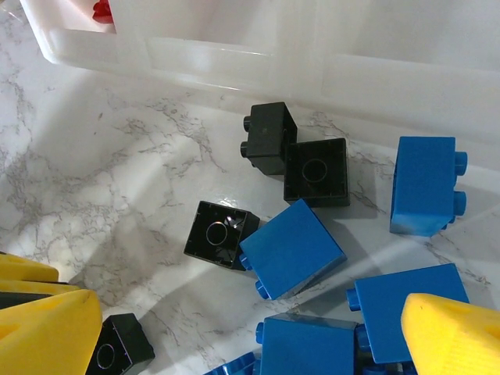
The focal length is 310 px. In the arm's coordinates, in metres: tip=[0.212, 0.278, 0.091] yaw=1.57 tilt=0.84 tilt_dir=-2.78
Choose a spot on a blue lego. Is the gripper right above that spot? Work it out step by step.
Blue lego: pixel (291, 248)
Where the gripper would land: (307, 305)
Gap right in the picture ≈ 0.001 m
Gap up in the picture ≈ 0.025 m
Picture right, in the arm's axes = (cos(yaw), sin(yaw)) = (cos(1.57), sin(1.57)) = (0.001, 1.000)
Picture up, in the arm's axes = (-sin(yaw), cos(yaw)) = (-1.000, 0.001)
Move = gap right * picture right + gap up * picture up = 0.001 * (0.001, 1.000) + 0.025 * (-1.000, 0.001) = (-0.025, 0.001) m
New position = tip + move = (0.212, 0.278) + (-0.025, 0.001) = (0.187, 0.279) m
Distance to move = sqrt((-0.025)^2 + 0.001^2) = 0.025 m
Lined up (within 0.02 m)? 0.025 >= 0.02, so no
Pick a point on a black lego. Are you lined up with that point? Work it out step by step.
Black lego: pixel (218, 234)
Where the gripper would land: (307, 305)
Gap right in the picture ≈ -0.042 m
Gap up in the picture ≈ 0.036 m
Picture right, in the arm's axes = (cos(yaw), sin(yaw)) = (cos(1.57), sin(1.57)) = (0.001, 1.000)
Picture up, in the arm's axes = (-sin(yaw), cos(yaw)) = (-1.000, 0.001)
Move = gap right * picture right + gap up * picture up = -0.042 * (0.001, 1.000) + 0.036 * (-1.000, 0.001) = (-0.036, -0.042) m
New position = tip + move = (0.212, 0.278) + (-0.036, -0.042) = (0.176, 0.236) m
Distance to move = sqrt((-0.036)^2 + (-0.042)^2) = 0.055 m
Lined up (within 0.02 m)? 0.055 >= 0.02, so no
